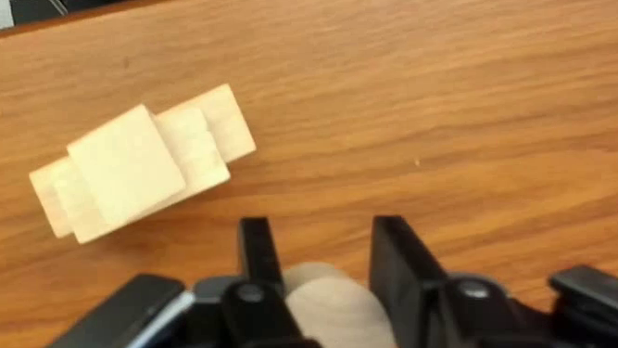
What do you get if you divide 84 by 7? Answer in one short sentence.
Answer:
84 divided by 7 is 12.
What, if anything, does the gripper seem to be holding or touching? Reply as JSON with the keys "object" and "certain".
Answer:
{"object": "pale, rounded object between the fingers", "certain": false}
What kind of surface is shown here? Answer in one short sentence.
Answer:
It is a brown surface with a wood grain.
What is the depth separation between the point at (345, 327) and the spot at (90, 54), the farther of the two? Give it in centimetres. Format: JSON
Answer:
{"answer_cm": 16.9}
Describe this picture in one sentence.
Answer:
A black gripper with a pale rounded object between its fingers is seen from above, near some flat, light-coloured pieces stacked in an overlapping pile.
